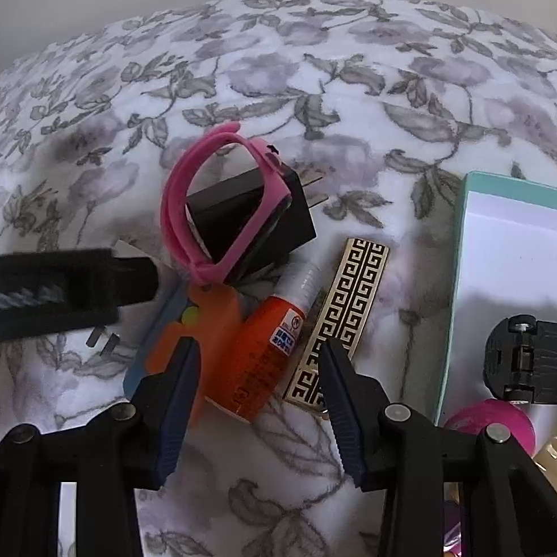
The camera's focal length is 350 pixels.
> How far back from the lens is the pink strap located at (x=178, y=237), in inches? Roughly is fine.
Around 6 in
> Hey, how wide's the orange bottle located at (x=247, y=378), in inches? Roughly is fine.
Around 1 in
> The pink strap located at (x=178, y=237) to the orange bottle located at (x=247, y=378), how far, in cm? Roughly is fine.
Around 7 cm
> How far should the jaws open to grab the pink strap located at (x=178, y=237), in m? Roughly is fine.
Around 0.06 m
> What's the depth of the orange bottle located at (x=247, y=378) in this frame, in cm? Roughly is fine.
Around 14 cm
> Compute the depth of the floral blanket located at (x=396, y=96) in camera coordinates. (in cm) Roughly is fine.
Around 21 cm
